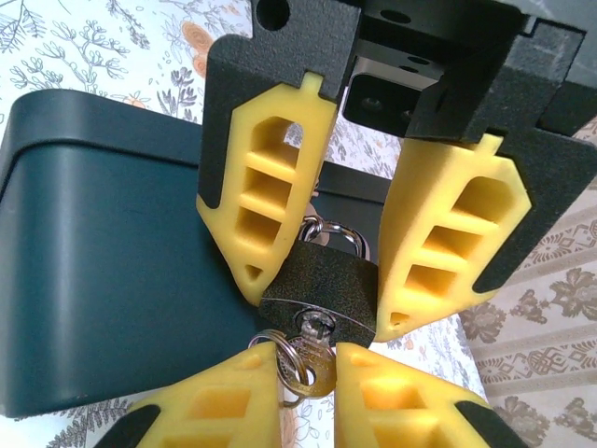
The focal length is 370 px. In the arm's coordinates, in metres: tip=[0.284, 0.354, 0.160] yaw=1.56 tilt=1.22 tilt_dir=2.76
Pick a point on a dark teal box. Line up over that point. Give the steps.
Dark teal box: pixel (93, 261)
Spot straight below the gripper: (305, 362)
Error right in the image: about -0.050 m
Error up in the image: about 0.018 m
Image right, in the arm's axes = (cos(yaw), sin(yaw)) = (cos(1.56), sin(1.56)) = (0.011, 1.000)
Image up, in the arm's axes = (-sin(yaw), cos(yaw)) = (-1.000, 0.011)
Move = error right * image right + error up * image up = -0.050 * (0.011, 1.000) + 0.018 * (-1.000, 0.011) = (-0.019, -0.050) m
Target = tip + move = (0.284, 0.354) + (-0.019, -0.050) = (0.265, 0.304) m
Length of the move = sqrt((-0.019)^2 + (-0.050)^2) = 0.053 m
Lined up before the move (within 0.02 m)? 0.053 >= 0.02, so no
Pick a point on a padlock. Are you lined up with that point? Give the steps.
Padlock: pixel (322, 280)
Spot straight below the gripper: (305, 362)
Error right in the image: about -0.001 m
Error up in the image: about 0.021 m
Image right, in the arm's axes = (cos(yaw), sin(yaw)) = (cos(1.56), sin(1.56)) = (0.011, 1.000)
Image up, in the arm's axes = (-sin(yaw), cos(yaw)) = (-1.000, 0.011)
Move = error right * image right + error up * image up = -0.001 * (0.011, 1.000) + 0.021 * (-1.000, 0.011) = (-0.021, -0.001) m
Target = tip + move = (0.284, 0.354) + (-0.021, -0.001) = (0.263, 0.353) m
Length of the move = sqrt((-0.021)^2 + (-0.001)^2) = 0.021 m
Lined up (within 0.02 m)? 0.021 >= 0.02, so no
